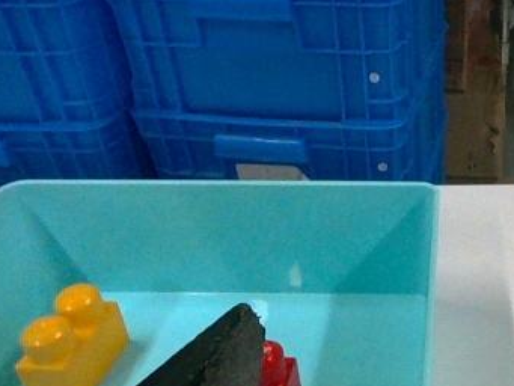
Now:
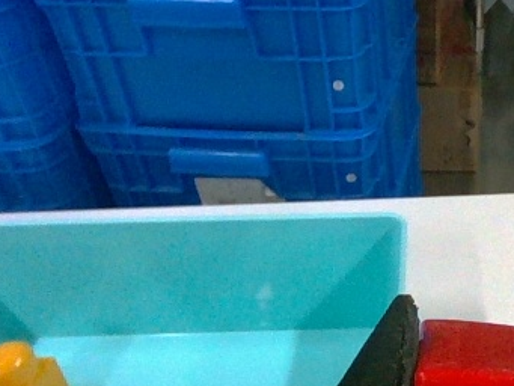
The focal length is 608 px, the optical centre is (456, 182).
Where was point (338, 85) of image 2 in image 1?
[374, 77]
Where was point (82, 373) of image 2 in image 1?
[137, 321]
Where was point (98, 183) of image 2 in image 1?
[147, 166]
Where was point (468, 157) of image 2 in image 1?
[491, 164]
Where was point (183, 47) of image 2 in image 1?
[233, 39]
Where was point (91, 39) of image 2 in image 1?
[150, 30]
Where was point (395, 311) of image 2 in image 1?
on the gripper
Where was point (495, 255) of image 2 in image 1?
out of view
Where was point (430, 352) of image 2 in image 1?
on the gripper
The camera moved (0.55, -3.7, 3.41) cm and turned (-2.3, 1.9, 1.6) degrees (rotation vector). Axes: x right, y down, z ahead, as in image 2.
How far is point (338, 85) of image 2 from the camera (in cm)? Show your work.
Match in image 1: (374, 77)
Lens distortion: small
Corrected for the turn = (374, 77) rotated by (2.3, -1.9, -1.6) degrees = (349, 54)
Shift in y = 54 − 85 = -31 px
Pixels from centre = 54 − 182 = -128 px
Depth = (focal length × move down − pixels from centre × move ahead) / shift = (608 × (-3.7) − (-128) × 3.41) / (-31) = (-2249.6 − (-436.48)) / (-31) = -1813.12 / (-31) = 58.5 cm
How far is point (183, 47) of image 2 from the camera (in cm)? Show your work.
Match in image 1: (233, 39)
Lens distortion: small
Corrected for the turn = (233, 39) rotated by (2.3, -1.9, -1.6) degrees = (203, 18)
Shift in y = 18 − 47 = -29 px
Pixels from centre = 18 − 182 = -164 px
Depth = (focal length × move down − pixels from centre × move ahead) / shift = (608 × (-3.7) − (-164) × 3.41) / (-29) = (-2249.6 − (-559.24)) / (-29) = -1690.36 / (-29) = 58.3 cm
